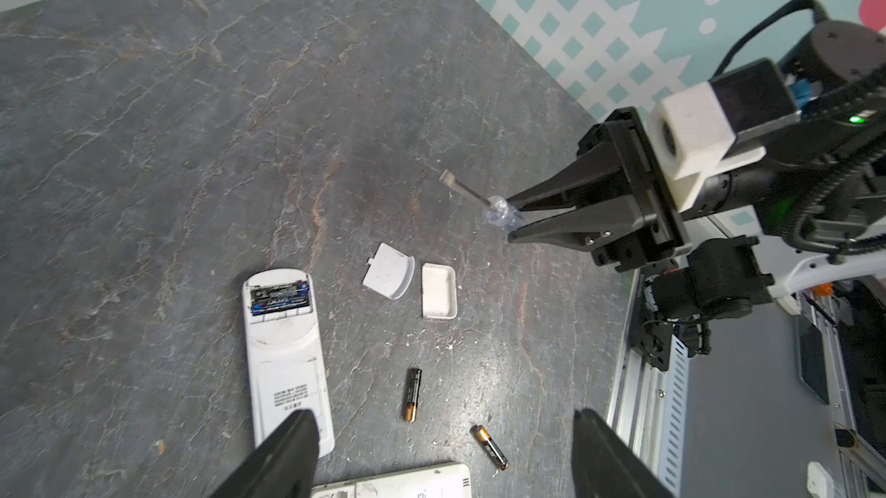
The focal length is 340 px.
Prompt: If the white remote seen at 287,375 gets towed away from the middle of the image, which side goes last, left or right?
[A] right [B] left
Response: [A]

Prompt: Suppose a robot must pull the white remote seen at 287,375, not push it, so it ends up further off-centre in the image. Which side of the white remote seen at 287,375 should the gripper hold, left or right?
[A] right [B] left
Response: [B]

